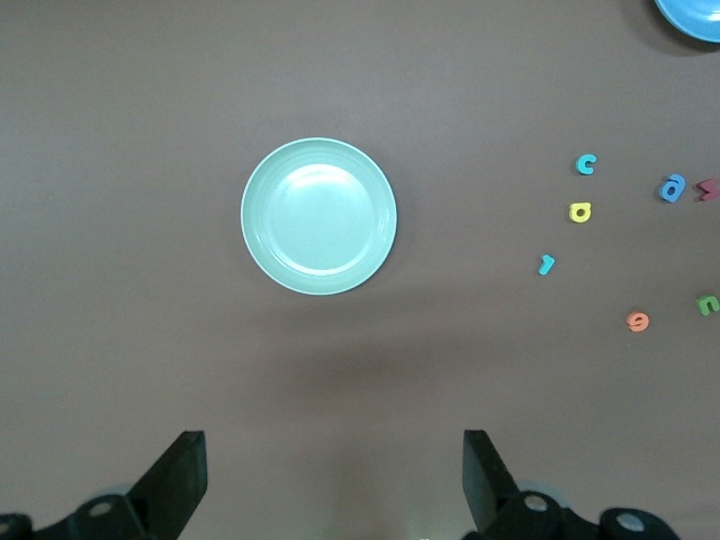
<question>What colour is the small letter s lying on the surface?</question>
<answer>Orange</answer>
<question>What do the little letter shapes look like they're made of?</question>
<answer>Plastic or foam</answer>
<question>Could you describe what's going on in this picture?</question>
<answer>A camera looks down on a plain grey-brown surface with a round pale turquoise plate near the middle. Several small colourful letters are scattered to the right, and part of a blue dish shows in the top right corner. Two black gripper fingers reach in from the bottom edge.</answer>
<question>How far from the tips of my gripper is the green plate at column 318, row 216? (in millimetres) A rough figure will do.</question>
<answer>428 millimeters.</answer>
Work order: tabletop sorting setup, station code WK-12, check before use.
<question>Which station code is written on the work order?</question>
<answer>WK-12</answer>
